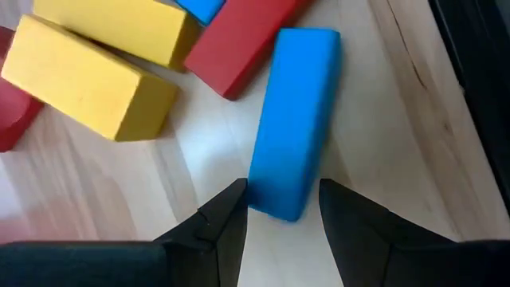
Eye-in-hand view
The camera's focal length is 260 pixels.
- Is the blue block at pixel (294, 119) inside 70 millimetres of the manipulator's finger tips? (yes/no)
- Yes.
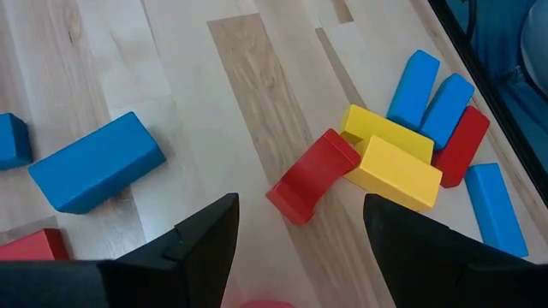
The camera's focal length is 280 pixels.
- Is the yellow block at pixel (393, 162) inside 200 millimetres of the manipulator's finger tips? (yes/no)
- Yes.
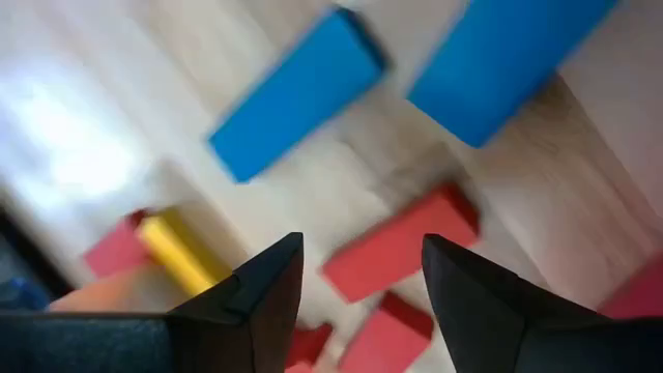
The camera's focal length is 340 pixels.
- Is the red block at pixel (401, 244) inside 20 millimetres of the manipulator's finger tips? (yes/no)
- No.
